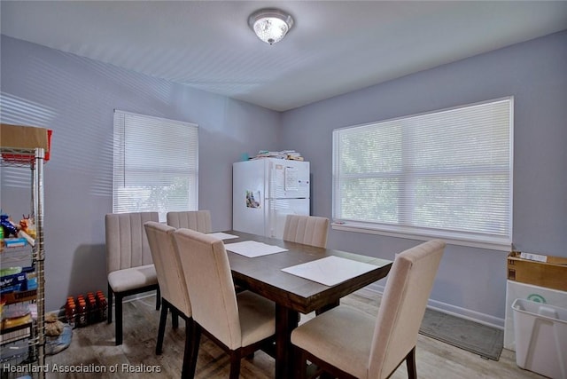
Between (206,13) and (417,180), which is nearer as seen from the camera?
(206,13)

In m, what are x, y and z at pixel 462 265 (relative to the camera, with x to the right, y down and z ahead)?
(1.70, 0.72, 2.57)

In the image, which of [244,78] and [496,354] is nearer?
[496,354]

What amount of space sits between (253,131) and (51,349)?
10.3ft

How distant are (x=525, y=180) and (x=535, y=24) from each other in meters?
1.19

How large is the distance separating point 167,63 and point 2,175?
1.67m

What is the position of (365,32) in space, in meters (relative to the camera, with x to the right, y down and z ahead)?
(0.65, -1.24, 2.14)

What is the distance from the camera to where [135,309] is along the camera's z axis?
267 centimetres

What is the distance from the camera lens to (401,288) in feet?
3.32

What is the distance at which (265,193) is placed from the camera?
10.8 feet

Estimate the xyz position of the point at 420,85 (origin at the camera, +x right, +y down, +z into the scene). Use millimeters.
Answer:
(1445, -1095, 2859)

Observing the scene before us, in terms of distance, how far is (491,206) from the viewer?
96.9 inches

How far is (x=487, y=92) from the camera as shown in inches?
96.3

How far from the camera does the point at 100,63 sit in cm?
265

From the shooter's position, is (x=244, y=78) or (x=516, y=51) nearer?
(x=516, y=51)

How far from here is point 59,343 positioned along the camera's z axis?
2.00 m

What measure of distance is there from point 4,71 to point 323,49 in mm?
2638

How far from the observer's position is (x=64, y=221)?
2.47 metres

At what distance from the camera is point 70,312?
2.30m

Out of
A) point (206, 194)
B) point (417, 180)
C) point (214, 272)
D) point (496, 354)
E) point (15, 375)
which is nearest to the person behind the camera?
point (214, 272)

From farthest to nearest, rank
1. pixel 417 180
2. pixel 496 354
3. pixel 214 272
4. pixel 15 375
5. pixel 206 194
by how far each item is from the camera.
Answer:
pixel 206 194 → pixel 417 180 → pixel 496 354 → pixel 15 375 → pixel 214 272

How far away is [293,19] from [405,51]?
1128 mm

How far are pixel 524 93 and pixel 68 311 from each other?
168 inches
